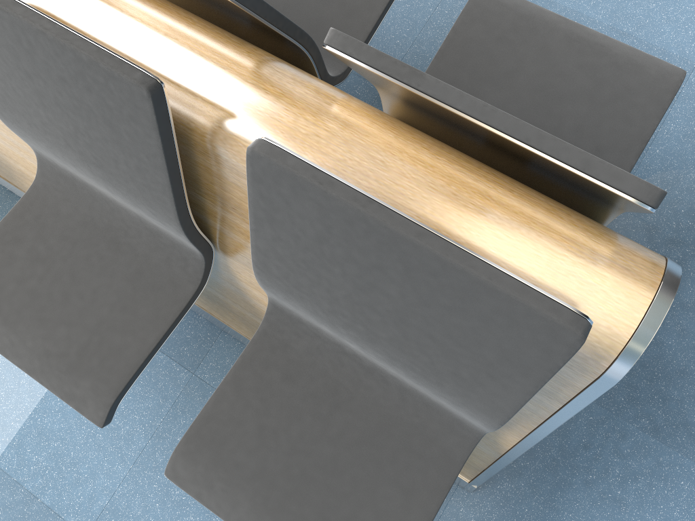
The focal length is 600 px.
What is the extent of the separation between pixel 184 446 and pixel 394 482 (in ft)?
1.37

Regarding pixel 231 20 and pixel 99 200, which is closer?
pixel 231 20

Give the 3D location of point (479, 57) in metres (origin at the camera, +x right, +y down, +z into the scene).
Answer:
(0.29, -0.45, 1.34)

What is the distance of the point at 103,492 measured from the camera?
62.5 inches

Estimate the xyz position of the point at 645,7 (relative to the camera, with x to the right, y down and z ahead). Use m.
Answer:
(0.87, -0.74, 1.76)

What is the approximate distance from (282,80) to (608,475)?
1209 mm

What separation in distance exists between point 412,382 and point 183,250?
560mm

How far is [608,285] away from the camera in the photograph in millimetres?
802

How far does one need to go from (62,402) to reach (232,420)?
0.73m

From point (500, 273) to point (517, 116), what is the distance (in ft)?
2.29

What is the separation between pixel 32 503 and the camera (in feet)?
5.25

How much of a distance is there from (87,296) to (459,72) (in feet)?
3.13

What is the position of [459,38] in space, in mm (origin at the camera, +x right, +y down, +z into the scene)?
(251, -500, 1355)

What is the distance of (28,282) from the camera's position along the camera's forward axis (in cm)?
132

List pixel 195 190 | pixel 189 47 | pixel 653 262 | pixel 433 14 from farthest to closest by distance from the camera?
pixel 433 14 > pixel 195 190 > pixel 189 47 > pixel 653 262

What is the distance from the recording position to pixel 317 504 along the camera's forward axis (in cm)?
114

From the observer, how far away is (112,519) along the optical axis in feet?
5.14

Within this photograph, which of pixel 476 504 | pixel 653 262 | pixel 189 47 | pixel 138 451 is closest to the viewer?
pixel 653 262

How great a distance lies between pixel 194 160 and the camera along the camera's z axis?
1.04 metres

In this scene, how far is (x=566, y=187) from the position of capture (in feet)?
3.48

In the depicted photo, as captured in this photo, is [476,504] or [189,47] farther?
[476,504]

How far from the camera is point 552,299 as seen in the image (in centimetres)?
71

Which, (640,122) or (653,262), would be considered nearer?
(653,262)
